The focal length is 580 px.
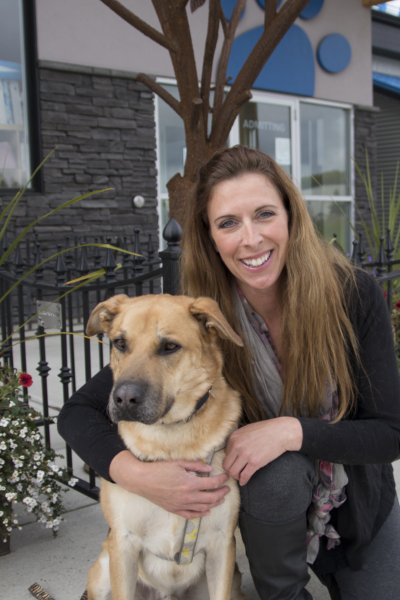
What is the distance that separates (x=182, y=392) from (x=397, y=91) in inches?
452

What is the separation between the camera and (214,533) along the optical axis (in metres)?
1.81

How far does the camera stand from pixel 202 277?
2.23m

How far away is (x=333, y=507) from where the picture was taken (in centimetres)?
200

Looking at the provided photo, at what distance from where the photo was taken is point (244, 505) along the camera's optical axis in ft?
5.95

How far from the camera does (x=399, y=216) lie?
12460 mm

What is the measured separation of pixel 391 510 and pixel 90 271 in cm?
240

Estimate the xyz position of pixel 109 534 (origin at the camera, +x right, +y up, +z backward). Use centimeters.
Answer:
(-29, -75, -185)

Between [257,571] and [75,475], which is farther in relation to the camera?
[75,475]

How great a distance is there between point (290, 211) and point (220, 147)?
2138 mm

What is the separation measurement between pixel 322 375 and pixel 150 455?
653 millimetres

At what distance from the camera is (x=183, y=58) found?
155 inches

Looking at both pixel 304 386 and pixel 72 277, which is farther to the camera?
pixel 72 277

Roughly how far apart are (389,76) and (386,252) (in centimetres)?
1145

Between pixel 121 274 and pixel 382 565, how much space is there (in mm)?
3837

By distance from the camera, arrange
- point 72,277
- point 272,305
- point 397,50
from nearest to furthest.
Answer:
point 272,305 < point 72,277 < point 397,50

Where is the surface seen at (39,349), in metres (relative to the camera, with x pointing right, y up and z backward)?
(-1.31, -0.40, -4.74)

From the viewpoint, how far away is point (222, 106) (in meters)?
4.11

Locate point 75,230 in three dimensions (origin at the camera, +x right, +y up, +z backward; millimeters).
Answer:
(-1502, 841, -7008)

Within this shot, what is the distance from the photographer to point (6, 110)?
21.8ft

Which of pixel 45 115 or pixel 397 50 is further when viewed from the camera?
pixel 397 50

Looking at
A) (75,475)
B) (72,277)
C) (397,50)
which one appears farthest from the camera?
(397,50)

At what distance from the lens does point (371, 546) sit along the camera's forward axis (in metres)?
2.03
